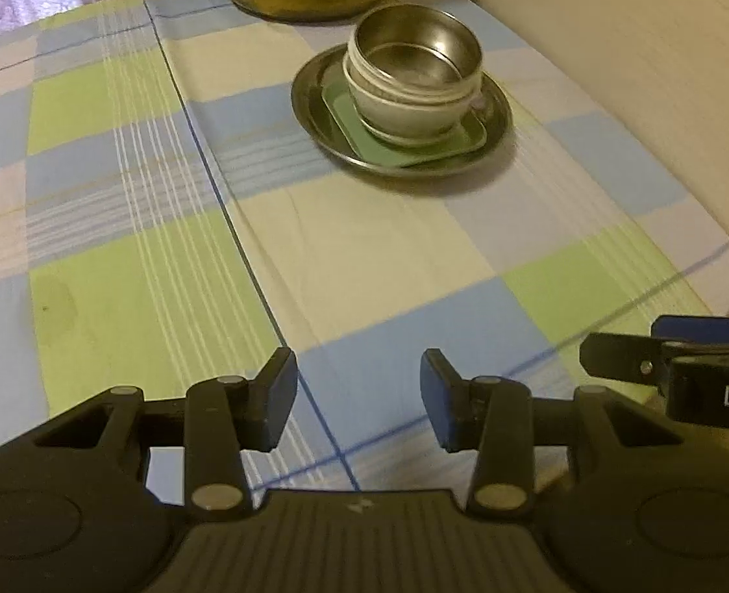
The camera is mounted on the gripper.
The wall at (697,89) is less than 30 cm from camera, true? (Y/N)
N
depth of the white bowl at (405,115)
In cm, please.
38 cm
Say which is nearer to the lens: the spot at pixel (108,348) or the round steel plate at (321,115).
the spot at pixel (108,348)
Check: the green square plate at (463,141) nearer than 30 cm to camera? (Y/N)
N
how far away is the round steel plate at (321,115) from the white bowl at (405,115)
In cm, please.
9 cm
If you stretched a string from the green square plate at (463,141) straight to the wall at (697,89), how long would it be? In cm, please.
28 cm
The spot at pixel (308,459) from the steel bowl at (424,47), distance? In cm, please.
37 cm
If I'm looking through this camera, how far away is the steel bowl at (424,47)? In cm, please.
41 cm
